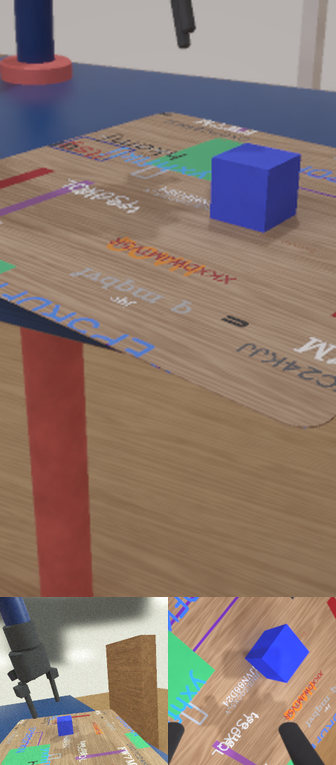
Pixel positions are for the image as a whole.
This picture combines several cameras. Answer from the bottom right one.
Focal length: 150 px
Q: Relative move from jaws to the cube? Roughly is fine. Spell it out.
A: right by five centimetres / up by three centimetres / forward by nine centimetres
